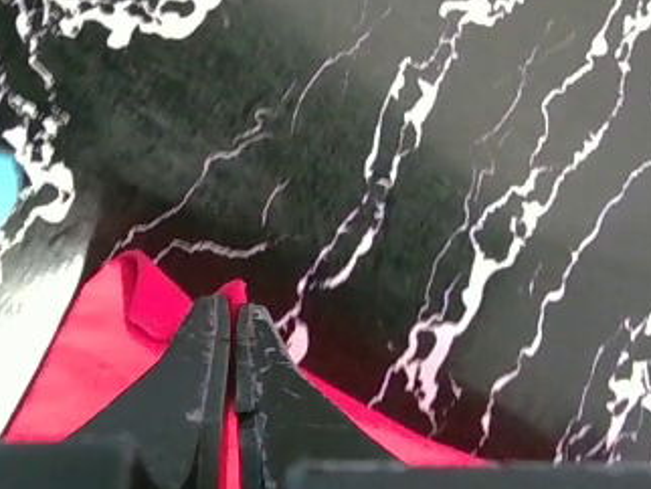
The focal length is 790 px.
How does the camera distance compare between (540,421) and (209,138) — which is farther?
(540,421)

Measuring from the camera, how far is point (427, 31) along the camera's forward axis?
0.911ft

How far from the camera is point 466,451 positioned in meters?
0.321

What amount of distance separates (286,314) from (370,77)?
0.087 meters

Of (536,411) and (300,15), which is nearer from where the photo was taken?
(300,15)

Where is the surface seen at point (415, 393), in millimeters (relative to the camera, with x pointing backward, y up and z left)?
(-306, -56, -33)

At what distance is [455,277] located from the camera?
30.3 cm

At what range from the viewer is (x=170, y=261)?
0.256m

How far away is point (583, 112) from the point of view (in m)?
0.312

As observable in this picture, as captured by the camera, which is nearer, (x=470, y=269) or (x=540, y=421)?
(x=470, y=269)

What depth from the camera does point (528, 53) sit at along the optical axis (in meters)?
0.297

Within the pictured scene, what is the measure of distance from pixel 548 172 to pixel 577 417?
0.106 m

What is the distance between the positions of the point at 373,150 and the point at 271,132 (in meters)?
0.038

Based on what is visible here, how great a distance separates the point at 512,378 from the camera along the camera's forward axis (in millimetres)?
324

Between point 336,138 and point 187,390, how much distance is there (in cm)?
18.0

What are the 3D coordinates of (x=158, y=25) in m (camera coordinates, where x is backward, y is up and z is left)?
(-0.239, 0.068, 0.052)

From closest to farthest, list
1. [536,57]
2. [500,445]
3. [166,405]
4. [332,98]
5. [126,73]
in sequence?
[166,405], [126,73], [332,98], [536,57], [500,445]

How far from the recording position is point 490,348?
1.037 ft

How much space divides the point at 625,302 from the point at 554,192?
2.44 inches

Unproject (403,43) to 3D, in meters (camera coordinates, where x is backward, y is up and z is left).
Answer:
(-0.275, 0.070, -0.026)

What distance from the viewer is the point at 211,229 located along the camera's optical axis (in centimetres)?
25.9

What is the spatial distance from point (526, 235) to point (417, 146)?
0.200 ft

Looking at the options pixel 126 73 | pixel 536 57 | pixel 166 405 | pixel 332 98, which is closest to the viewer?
pixel 166 405
